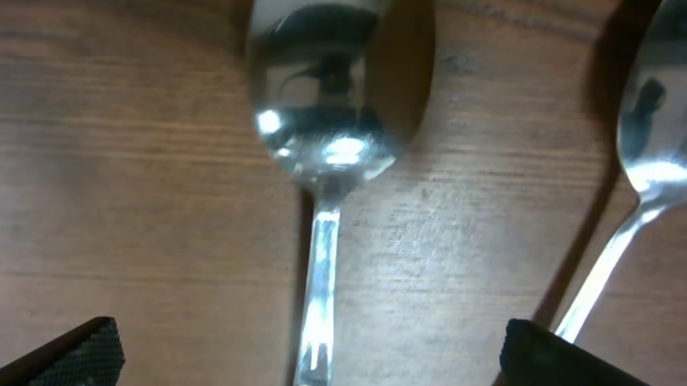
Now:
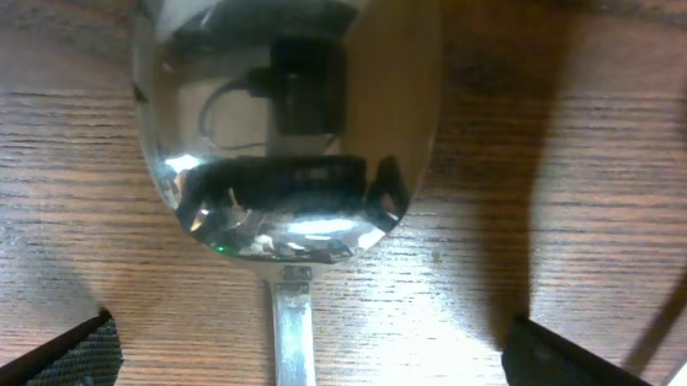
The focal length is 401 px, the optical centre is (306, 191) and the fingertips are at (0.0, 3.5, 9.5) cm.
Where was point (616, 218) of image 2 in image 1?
[543, 166]
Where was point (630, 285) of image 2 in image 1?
[555, 218]
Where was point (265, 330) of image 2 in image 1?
[297, 251]
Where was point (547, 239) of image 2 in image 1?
[499, 180]
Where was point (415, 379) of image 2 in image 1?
[404, 293]
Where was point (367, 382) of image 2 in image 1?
[369, 297]
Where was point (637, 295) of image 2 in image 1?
[560, 225]
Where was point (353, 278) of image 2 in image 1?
[365, 209]
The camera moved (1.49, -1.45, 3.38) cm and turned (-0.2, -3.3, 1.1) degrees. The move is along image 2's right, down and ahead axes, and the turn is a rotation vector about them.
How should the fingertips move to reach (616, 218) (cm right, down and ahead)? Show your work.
Same point in image 1: (543, 166)
Lens distortion: small
Corrected for the turn = (543, 166) rotated by (0.2, 3.3, -1.1) degrees = (575, 159)
Parallax in y = 159 - 218 = -59 px
Pixels from centre = 159 - 191 = -32 px
Depth = (focal length * move down - pixels from centre * move ahead) / parallax = (401 * (-1.45) - (-32) * 3.38) / (-59) = (-581.45 - (-108.16)) / (-59) = -473.29 / (-59) = 8.0 cm
Right of the camera = (x - centre x) * depth / focal length = (616 - 306) * 8.0 / 401 = 6.2 cm
Down from the camera = (y - centre y) * depth / focal length = (218 - 191) * 8.0 / 401 = 0.5 cm
From the fingertips = (right, down, depth) - fingertips = (6.2, 0.5, 8.0) - (0.0, 3.5, 9.5) = (6.2, -3.0, -1.5) cm
Between the fingers? no
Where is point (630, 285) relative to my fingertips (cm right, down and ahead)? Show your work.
Same point in image 1: (555, 218)
Lens distortion: small
Corrected for the turn = (555, 218) rotated by (0.2, 3.3, -1.1) degrees = (589, 212)
Parallax in y = 212 - 285 = -73 px
Pixels from centre = 212 - 191 = 21 px
Depth = (focal length * move down - pixels from centre * move ahead) / parallax = (401 * (-1.45) - 21 * 3.38) / (-73) = (-581.45 - 70.98) / (-73) = -652.43 / (-73) = 8.9 cm
Right of the camera = (x - centre x) * depth / focal length = (630 - 306) * 8.9 / 401 = 7.2 cm
Down from the camera = (y - centre y) * depth / focal length = (285 - 191) * 8.9 / 401 = 2.1 cm
From the fingertips = (right, down, depth) - fingertips = (7.2, 2.1, 8.9) - (0.0, 3.5, 9.5) = (7.2, -1.4, -0.6) cm
Between the fingers? no
